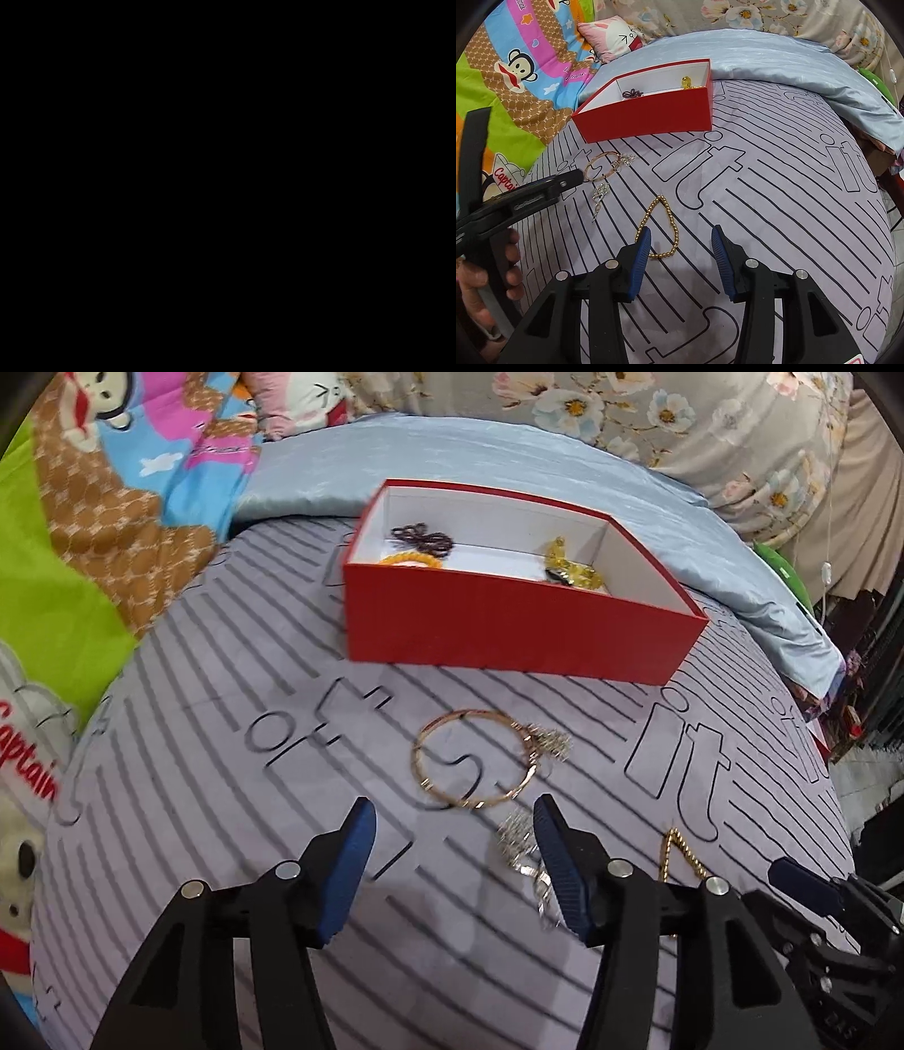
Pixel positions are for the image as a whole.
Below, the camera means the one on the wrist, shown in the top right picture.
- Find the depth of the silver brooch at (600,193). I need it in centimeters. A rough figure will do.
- 20 centimeters.
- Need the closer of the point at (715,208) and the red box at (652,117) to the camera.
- The point at (715,208).
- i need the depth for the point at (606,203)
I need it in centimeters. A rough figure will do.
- 19 centimeters.
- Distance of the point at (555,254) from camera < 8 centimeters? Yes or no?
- No.
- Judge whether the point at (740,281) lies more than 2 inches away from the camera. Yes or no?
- Yes.
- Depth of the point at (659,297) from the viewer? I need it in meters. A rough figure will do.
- 0.13 meters.
